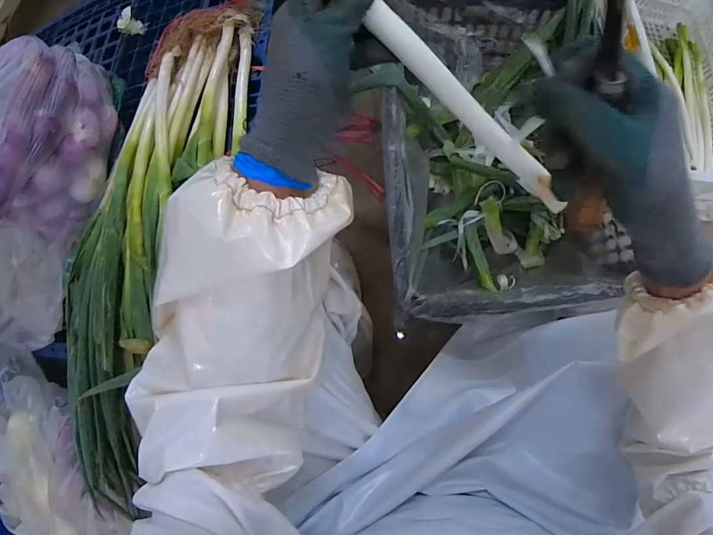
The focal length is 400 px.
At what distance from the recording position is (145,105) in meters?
0.66

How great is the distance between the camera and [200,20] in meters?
0.63

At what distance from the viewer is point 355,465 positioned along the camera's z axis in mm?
372

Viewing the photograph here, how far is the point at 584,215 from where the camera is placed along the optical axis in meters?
0.24

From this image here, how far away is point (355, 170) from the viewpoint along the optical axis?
0.84m

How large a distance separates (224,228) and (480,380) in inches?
15.43

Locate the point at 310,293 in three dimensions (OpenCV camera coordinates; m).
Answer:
(-0.034, 0.019, 0.296)

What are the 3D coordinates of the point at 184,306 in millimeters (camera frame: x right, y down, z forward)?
(-110, 24, 239)

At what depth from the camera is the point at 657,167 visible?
16.1cm

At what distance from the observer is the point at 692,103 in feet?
2.12

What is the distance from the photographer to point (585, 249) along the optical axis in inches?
21.71

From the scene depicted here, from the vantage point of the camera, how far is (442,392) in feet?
1.53

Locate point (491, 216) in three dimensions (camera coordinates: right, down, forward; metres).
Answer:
(0.227, -0.087, 0.655)
